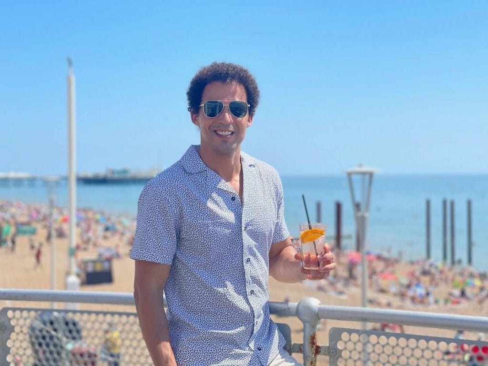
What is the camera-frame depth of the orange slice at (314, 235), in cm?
183.7
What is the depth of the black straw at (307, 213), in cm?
201.8
